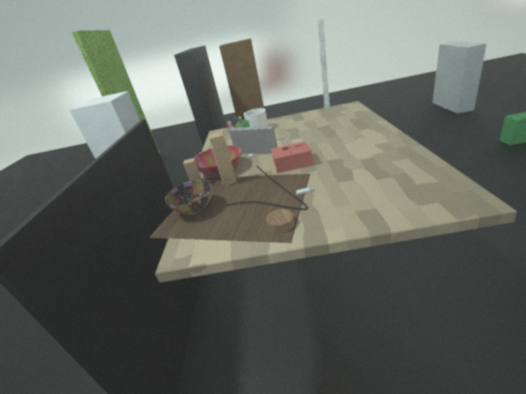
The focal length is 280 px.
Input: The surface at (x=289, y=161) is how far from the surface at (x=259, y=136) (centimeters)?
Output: around 19.9 centimeters
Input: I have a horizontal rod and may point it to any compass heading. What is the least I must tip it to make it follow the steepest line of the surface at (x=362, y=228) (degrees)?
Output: around 0°
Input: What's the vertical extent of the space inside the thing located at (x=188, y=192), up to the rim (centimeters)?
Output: around 5.1 centimeters
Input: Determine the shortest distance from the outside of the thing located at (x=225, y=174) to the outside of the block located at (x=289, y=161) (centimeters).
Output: around 13.0 centimeters
